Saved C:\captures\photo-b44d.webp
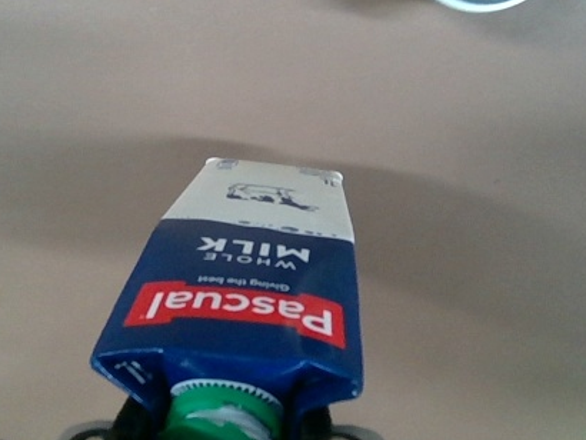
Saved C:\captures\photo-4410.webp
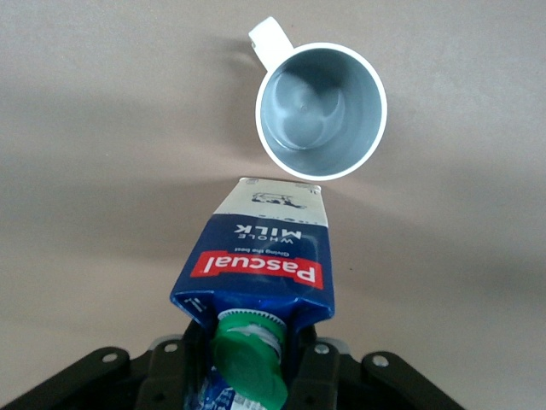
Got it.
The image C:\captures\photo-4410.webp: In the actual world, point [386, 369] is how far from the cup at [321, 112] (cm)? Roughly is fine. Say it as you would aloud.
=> twenty-three centimetres
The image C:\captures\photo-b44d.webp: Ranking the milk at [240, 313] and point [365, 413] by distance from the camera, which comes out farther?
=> point [365, 413]
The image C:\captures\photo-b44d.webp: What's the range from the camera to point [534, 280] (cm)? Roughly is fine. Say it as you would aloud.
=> forty-two centimetres
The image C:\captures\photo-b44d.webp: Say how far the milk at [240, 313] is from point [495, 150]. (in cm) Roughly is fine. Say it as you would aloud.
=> thirty centimetres
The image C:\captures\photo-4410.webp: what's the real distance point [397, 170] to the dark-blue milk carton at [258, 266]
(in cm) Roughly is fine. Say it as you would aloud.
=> twenty-two centimetres
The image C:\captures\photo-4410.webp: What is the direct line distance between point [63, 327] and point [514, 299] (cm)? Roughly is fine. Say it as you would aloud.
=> forty-nine centimetres
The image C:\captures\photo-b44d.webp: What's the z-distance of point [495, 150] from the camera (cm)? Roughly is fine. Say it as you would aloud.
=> thirty-nine centimetres
